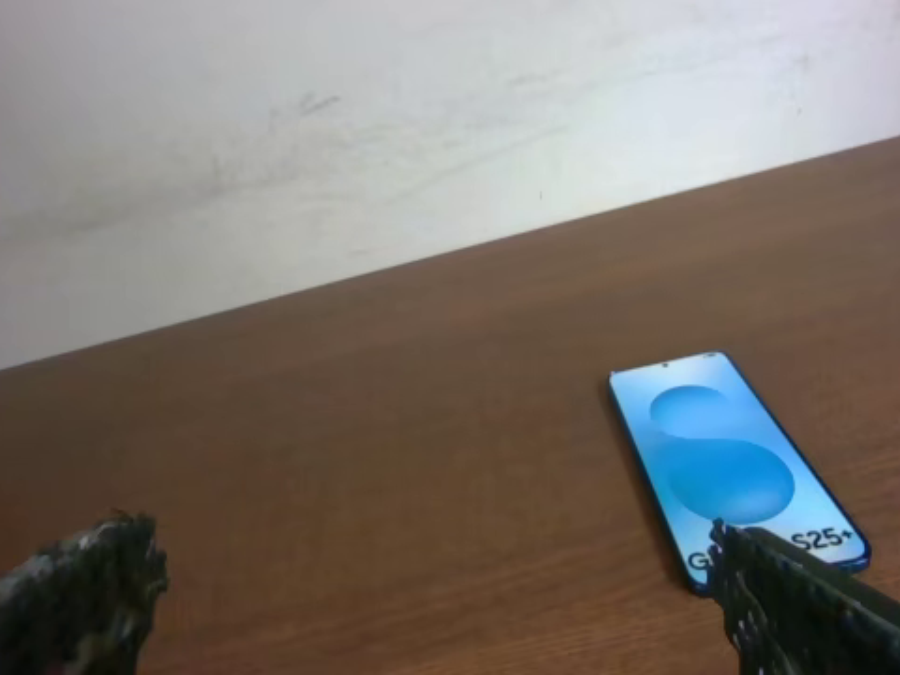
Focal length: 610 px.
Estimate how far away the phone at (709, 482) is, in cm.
31.3
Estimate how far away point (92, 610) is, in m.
0.079
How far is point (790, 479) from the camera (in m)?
0.290
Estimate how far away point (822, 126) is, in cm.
60.8
